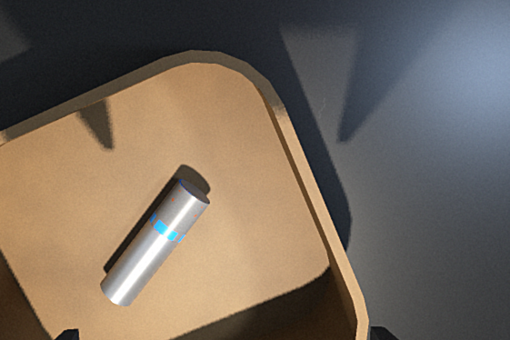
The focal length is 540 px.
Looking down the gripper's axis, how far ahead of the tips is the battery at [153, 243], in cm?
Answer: 7.8cm along the approach axis.
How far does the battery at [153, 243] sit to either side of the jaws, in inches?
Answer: Approximately 1.3in left.
